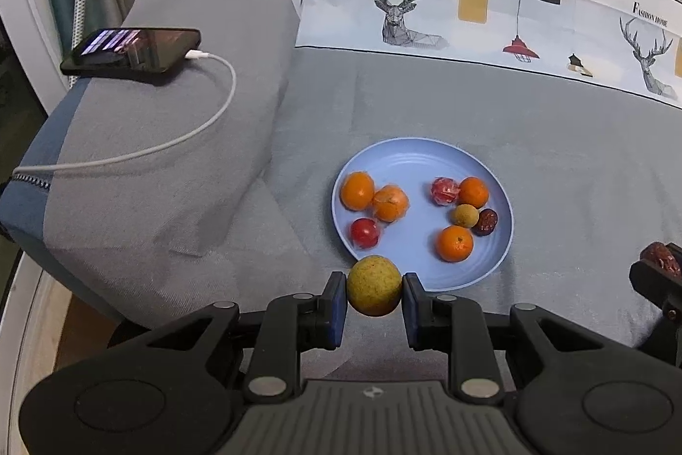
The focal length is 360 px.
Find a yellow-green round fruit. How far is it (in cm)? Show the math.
Pixel: (374, 284)
Opposite edges: (374, 255), (374, 316)
Size in the image = 316 - 255 = 61 px
Real size ≈ 2.4 cm
Distance from the camera = focal length · real size / size in the image = 360 · 2.4 / 61 = 14.2 cm
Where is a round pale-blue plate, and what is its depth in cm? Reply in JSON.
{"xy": [409, 163], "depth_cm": 44.2}
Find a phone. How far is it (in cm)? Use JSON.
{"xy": [147, 55], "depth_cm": 27.6}
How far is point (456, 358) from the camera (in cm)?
7.1
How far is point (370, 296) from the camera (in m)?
0.130
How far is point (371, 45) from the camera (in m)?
0.609
